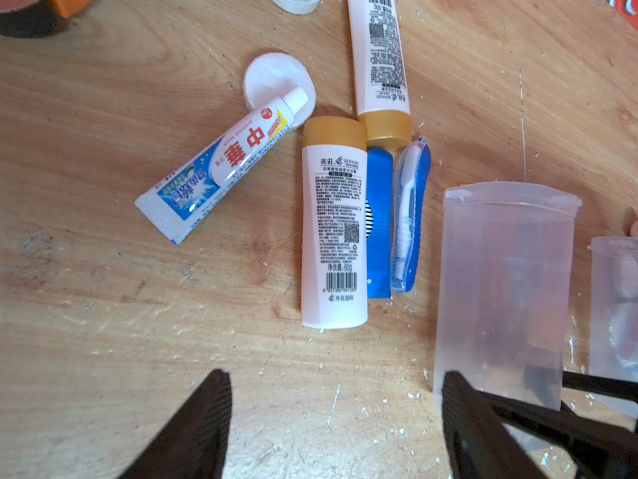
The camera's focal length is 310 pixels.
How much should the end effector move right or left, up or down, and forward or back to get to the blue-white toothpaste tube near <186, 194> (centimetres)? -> left 8.1 centimeters, up 2.1 centimeters, forward 8.7 centimeters
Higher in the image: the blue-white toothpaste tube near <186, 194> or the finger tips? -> the blue-white toothpaste tube near <186, 194>
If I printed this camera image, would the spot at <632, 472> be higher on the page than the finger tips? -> no
